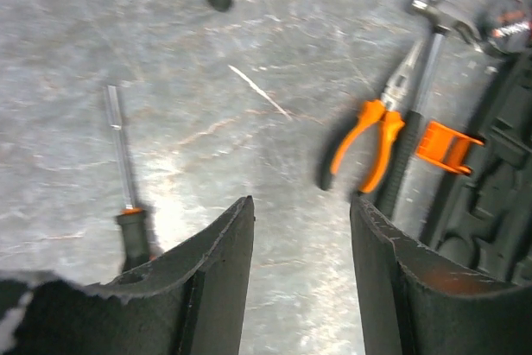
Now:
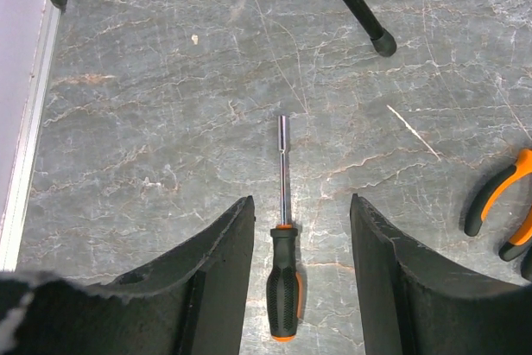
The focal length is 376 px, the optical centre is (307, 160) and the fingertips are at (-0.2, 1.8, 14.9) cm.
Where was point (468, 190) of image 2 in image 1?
[319, 146]
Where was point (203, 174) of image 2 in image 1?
[19, 165]
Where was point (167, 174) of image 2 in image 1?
out of view
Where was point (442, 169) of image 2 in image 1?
[293, 128]
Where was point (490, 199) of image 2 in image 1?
[339, 152]
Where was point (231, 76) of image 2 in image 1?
[35, 40]
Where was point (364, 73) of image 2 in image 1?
[200, 31]
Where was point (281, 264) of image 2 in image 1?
[133, 252]
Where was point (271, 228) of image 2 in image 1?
[117, 215]
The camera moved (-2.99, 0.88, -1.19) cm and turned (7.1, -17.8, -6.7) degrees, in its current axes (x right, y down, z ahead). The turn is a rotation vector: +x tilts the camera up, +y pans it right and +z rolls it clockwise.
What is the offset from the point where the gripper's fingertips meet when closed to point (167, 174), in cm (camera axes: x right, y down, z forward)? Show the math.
Same point in image 1: out of view, so can't triangulate
Depth by eye ~ 36.5 cm
Right of the camera = (x - centre x) * depth / focal length = (167 - 307) * 36.5 / 376 = -13.6 cm
Down from the camera = (y - centre y) * depth / focal length = (174 - 160) * 36.5 / 376 = 1.4 cm
Offset = (right, down, depth) - fingertips = (-13.6, 1.4, 36.5) - (-0.2, 1.8, 14.9) = (-13.4, -0.4, 21.6) cm
Between the fingers? no
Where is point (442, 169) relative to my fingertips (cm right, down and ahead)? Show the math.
Same point in image 1: (293, 128)
Lens distortion: small
Without the rotation = (293, 128) rotated by (-7.1, 17.8, 6.7) degrees = (413, 180)
Disparity in x = 413 - 442 = -29 px
Pixels from centre = 413 - 307 = 106 px
Depth = (focal length * move right - pixels from centre * move ahead) / disparity = (376 * (-2.99) - 106 * (-1.19)) / (-29) = (-1124.24 - (-126.14)) / (-29) = -998.1 / (-29) = 34.4 cm
Right of the camera = (x - centre x) * depth / focal length = (442 - 307) * 34.4 / 376 = 12.4 cm
Down from the camera = (y - centre y) * depth / focal length = (169 - 160) * 34.4 / 376 = 0.8 cm
Offset = (right, down, depth) - fingertips = (12.4, 0.8, 34.4) - (-0.2, 1.8, 14.9) = (12.6, -1.0, 19.5) cm
Between the fingers? no
